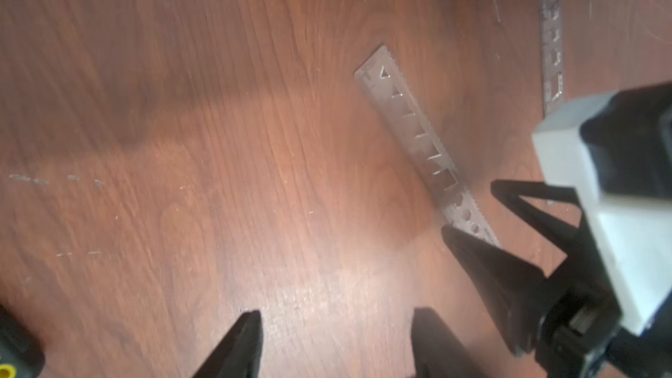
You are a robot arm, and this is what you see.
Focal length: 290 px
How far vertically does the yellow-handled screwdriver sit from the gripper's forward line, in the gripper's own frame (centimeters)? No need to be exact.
down by 4 centimetres
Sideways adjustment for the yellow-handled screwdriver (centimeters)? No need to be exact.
left by 14 centimetres
